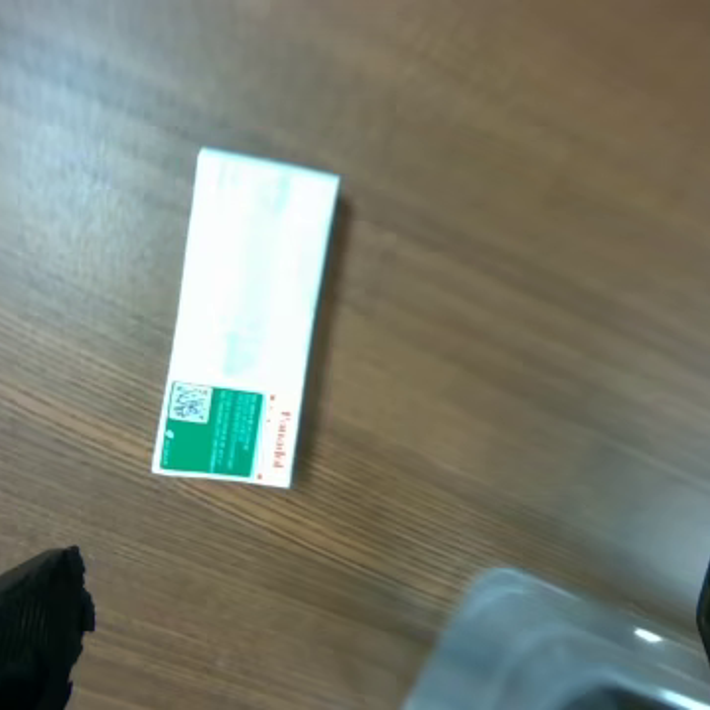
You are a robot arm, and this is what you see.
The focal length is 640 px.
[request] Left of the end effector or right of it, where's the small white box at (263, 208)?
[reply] left
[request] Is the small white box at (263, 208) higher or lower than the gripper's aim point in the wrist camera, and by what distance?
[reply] up: 2 centimeters
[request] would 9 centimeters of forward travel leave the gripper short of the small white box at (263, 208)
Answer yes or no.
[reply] yes
